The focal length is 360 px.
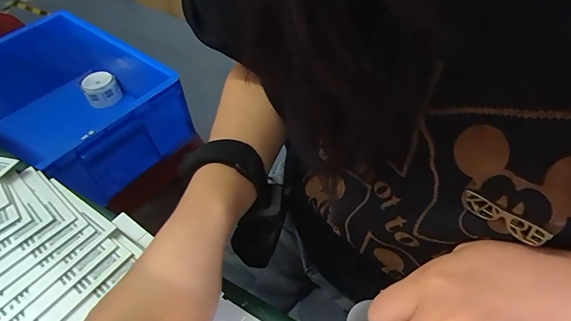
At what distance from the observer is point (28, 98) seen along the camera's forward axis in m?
0.96

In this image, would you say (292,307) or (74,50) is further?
(74,50)

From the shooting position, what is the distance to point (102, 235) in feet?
0.80

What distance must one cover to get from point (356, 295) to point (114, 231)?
0.725 feet

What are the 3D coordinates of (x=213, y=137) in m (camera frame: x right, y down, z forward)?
(-0.060, -0.020, 0.299)

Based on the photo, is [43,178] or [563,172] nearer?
[563,172]

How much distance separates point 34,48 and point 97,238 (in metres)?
0.80

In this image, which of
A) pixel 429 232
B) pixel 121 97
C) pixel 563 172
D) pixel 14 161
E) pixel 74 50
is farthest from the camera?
pixel 74 50

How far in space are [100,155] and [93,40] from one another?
57.6cm

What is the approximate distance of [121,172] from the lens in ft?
2.04

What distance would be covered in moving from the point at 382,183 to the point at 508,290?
0.342 feet

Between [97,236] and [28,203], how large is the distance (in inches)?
3.01

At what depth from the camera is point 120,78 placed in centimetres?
80.7

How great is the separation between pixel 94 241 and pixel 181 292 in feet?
0.34

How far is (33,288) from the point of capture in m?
0.22

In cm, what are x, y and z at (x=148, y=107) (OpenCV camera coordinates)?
(-22.7, -8.8, 59.5)

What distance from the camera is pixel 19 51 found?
801 mm

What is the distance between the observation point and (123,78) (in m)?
0.81

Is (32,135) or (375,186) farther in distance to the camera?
(32,135)

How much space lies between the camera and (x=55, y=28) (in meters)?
0.83

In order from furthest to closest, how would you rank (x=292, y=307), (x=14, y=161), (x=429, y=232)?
(x=292, y=307), (x=14, y=161), (x=429, y=232)

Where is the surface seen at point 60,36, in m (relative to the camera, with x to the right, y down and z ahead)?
(-0.542, -0.299, 0.865)

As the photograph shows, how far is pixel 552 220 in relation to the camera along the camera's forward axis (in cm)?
14.3
